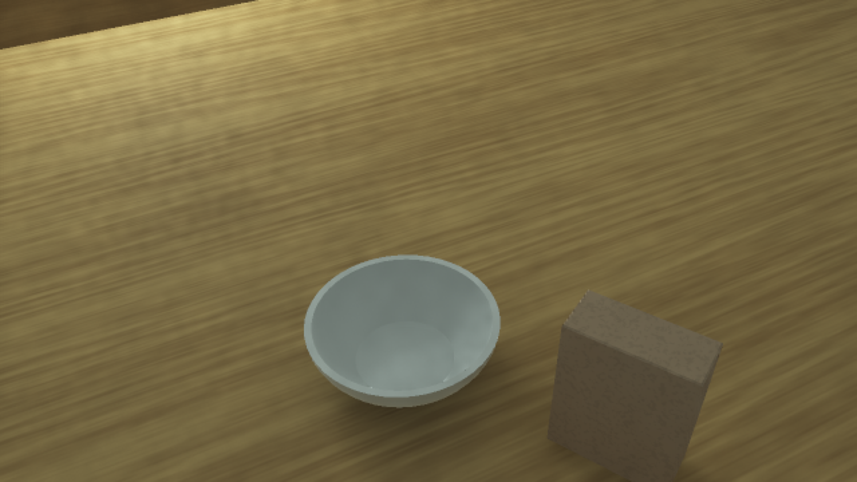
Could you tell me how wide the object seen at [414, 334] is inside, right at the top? 9.8 cm
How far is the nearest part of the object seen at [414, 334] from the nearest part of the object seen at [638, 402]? 3.8 cm
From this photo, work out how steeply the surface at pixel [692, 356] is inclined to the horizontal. 0°
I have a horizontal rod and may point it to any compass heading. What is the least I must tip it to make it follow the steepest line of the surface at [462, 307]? 53°
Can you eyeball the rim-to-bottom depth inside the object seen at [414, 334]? 3.1 cm
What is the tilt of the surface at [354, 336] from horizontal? 41°
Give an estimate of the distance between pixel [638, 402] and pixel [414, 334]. 14.7 cm
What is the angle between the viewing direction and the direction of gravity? 50°
